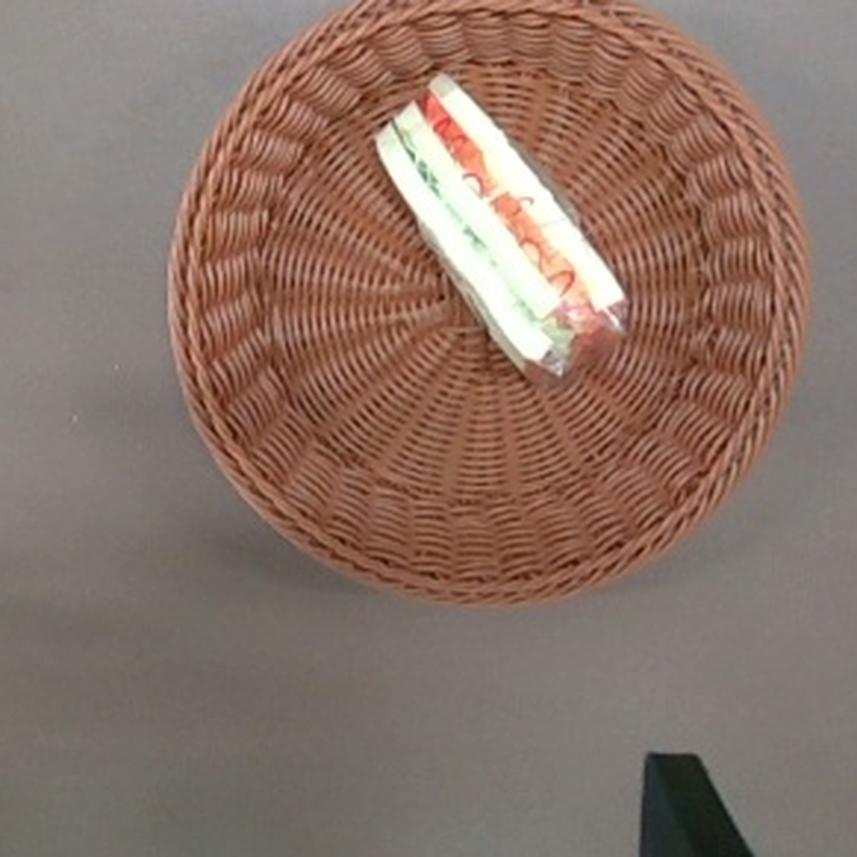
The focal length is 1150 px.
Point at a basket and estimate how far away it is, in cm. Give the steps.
Pixel: (334, 393)
Opposite edges: (261, 514), (713, 62)
Span in the image = sqrt((713 - 261)^2 + (514 - 62)^2) = 639 px
True span: about 29.2 cm
Depth = focal length * true span / span in the image = 1150 * 29.2 / 639 = 52.6 cm
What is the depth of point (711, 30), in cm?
54.9
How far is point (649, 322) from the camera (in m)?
0.57
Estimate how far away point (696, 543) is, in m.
0.61
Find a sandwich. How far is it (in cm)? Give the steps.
Pixel: (505, 228)
Opposite edges: (445, 264), (547, 189)
Span in the image = sqrt((547 - 445)^2 + (264 - 189)^2) = 127 px
True span: about 5.3 cm
Depth = focal length * true span / span in the image = 1150 * 5.3 / 127 = 48.0 cm
